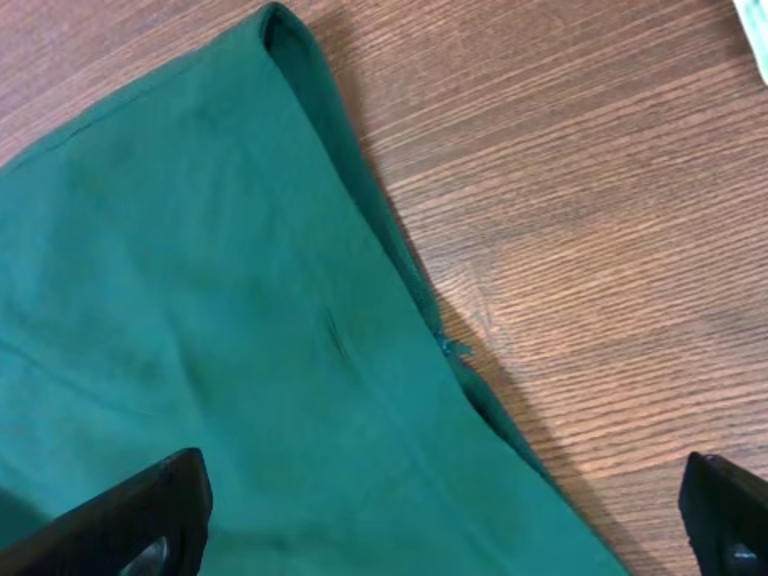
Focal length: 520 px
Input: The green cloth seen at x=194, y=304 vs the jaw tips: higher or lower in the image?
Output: In the image, the green cloth seen at x=194, y=304 appears higher than the jaw tips.
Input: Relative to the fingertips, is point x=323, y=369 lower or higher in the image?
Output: Point x=323, y=369 is higher in the image.
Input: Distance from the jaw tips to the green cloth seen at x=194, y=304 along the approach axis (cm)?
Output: About 16.8 centimetres along the axis.
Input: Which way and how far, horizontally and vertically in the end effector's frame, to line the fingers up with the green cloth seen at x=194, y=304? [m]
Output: The gripper should go 0.138 metres left and 0.049 metres down.
